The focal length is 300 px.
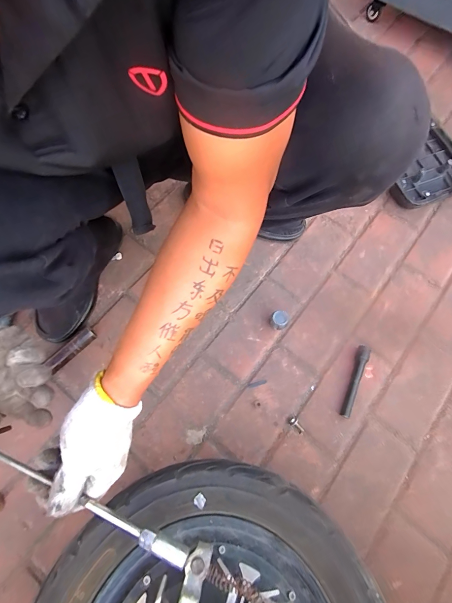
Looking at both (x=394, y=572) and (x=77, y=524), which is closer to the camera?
(x=394, y=572)

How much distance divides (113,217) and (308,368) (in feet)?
1.681

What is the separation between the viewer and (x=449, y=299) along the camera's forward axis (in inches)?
23.81

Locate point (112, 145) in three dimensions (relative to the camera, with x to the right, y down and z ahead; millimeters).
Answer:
(-92, -126, 245)

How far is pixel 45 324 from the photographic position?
0.536 m

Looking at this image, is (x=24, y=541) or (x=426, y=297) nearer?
(x=24, y=541)

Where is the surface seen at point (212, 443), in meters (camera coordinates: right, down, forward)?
(-0.023, 0.239, 0.511)

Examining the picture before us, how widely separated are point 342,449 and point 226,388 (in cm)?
21.7

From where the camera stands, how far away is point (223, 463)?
14.56 inches

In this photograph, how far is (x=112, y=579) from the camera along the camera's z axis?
0.318m

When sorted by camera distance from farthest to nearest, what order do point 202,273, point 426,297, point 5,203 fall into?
point 426,297 > point 202,273 > point 5,203

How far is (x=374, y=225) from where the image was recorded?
659mm

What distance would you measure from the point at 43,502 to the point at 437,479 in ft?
1.883

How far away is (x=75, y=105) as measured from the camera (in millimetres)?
200

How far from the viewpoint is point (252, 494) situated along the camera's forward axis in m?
0.350

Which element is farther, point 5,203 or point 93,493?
point 93,493

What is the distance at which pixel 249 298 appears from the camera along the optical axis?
0.602 meters

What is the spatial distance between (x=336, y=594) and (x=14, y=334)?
1.553 ft

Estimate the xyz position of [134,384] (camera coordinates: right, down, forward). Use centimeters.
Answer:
(-9.3, 8.4, 30.7)

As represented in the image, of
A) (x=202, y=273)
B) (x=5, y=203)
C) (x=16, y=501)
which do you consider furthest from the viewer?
(x=16, y=501)

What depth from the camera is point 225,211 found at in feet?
0.881

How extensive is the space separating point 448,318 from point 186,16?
0.645 m

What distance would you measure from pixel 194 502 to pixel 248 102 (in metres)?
0.393
